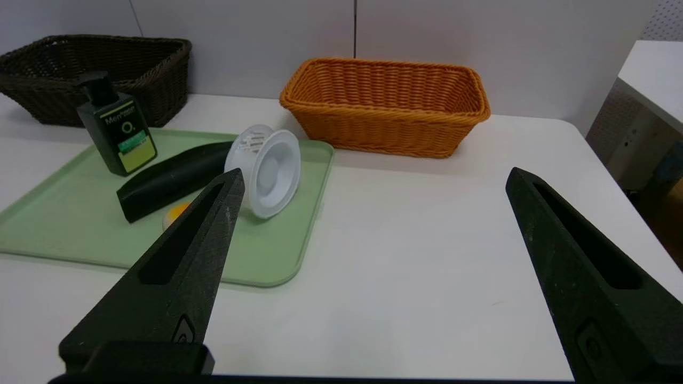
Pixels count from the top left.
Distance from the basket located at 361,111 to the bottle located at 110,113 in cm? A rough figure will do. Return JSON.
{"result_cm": 32}
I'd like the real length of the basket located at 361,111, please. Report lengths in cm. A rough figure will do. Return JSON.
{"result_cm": 28}
